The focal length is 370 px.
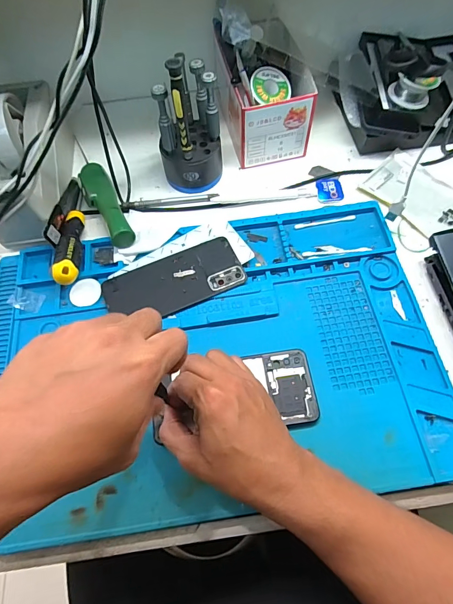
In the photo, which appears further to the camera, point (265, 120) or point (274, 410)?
point (265, 120)

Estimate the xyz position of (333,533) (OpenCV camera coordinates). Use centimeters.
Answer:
(7.9, 16.9, 27.0)

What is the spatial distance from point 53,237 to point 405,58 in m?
0.478

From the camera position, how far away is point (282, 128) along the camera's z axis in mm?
471

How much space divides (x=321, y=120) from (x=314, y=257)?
23.8cm

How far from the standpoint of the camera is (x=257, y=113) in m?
0.445

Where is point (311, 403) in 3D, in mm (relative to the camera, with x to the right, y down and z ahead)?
(84, 100, 363)

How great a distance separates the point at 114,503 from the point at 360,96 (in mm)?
578

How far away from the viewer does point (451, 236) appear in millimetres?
402

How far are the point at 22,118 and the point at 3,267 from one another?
7.22 inches

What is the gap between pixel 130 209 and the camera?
48.7 centimetres

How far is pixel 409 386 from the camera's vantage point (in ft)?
1.216

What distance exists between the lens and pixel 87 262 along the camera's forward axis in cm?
45.0

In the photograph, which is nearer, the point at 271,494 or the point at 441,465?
the point at 271,494

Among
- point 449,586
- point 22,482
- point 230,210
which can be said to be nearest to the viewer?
point 22,482

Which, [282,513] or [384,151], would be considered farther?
[384,151]

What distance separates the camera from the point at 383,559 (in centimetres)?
26.7

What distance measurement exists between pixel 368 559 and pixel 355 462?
0.083 metres

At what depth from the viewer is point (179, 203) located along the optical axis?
1.607 feet

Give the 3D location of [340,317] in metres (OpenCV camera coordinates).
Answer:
(0.128, 0.017, 0.411)

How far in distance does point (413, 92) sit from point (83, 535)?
2.070ft

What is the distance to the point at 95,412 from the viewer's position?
201 mm

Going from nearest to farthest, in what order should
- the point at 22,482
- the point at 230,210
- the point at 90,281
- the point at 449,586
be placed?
1. the point at 22,482
2. the point at 449,586
3. the point at 90,281
4. the point at 230,210
